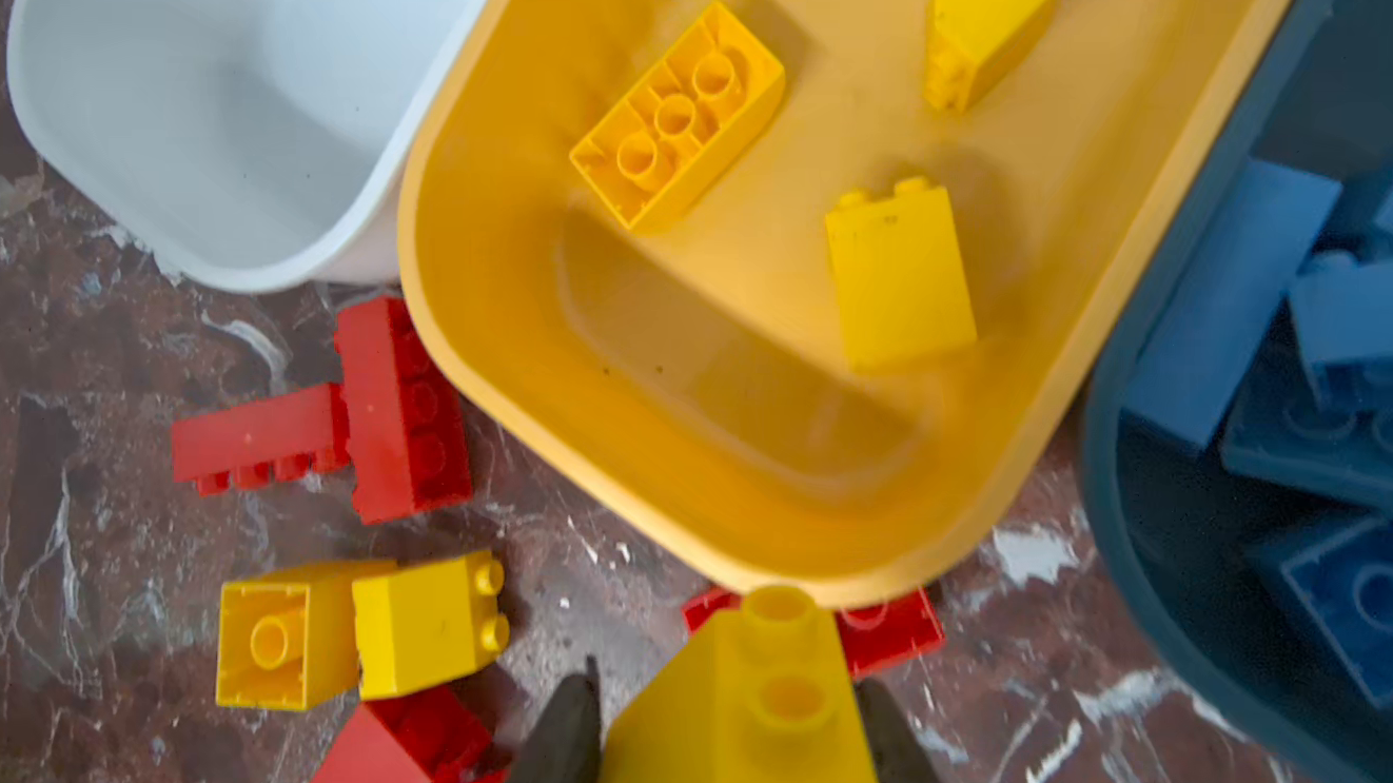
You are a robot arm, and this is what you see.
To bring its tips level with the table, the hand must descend 12 centimetres.
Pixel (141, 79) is 3 centimetres above the table.
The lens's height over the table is 22 centimetres.
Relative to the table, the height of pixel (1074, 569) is 0 centimetres.
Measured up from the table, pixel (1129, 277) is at 7 centimetres.
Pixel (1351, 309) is 5 centimetres above the table.
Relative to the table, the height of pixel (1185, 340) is 4 centimetres.
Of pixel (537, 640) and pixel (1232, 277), pixel (537, 640) is lower.
